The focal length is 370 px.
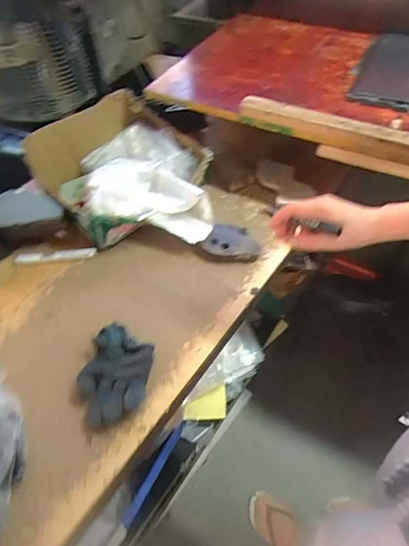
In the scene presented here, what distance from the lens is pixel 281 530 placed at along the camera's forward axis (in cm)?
95.1

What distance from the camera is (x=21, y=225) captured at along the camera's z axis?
2.269ft

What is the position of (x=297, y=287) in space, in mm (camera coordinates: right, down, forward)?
(306, 47, 1209)

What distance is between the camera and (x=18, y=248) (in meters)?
0.738

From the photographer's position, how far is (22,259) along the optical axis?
2.313ft

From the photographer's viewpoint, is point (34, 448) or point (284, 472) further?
point (284, 472)

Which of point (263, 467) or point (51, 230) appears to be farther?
point (263, 467)

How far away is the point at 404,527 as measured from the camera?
0.398 m

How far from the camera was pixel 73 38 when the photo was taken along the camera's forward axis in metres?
1.211

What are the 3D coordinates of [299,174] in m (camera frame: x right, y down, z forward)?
(0.211, -0.218, 0.818)

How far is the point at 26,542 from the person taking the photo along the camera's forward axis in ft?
1.422

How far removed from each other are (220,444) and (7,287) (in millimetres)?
853

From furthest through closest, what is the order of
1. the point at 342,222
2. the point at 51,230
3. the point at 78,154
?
the point at 78,154 → the point at 51,230 → the point at 342,222

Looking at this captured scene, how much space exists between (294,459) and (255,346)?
43.6 centimetres

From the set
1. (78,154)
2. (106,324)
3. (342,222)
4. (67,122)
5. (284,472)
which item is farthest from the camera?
(284,472)

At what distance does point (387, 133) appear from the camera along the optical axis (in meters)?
0.609

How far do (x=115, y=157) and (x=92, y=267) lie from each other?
281mm

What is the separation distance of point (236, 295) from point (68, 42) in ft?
3.760

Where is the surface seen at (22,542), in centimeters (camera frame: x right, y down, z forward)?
(-21.4, 31.7, 43.3)

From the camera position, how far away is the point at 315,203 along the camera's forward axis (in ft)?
1.518

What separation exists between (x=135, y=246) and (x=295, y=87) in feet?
1.564

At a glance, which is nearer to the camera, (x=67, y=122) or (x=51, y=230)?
(x=51, y=230)

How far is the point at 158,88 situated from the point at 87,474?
29.67 inches
